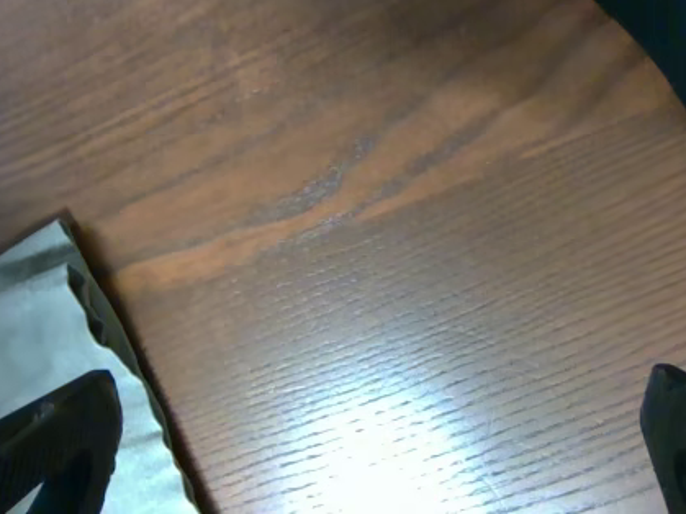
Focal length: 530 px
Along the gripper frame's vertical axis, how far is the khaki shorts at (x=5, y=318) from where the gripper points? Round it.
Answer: 8 cm down.
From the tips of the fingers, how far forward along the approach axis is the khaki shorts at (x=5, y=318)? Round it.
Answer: ~14 cm.
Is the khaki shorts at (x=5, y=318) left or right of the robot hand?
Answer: Left.
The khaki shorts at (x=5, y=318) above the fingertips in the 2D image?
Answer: Yes.
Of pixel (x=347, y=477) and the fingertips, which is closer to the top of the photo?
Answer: The fingertips.
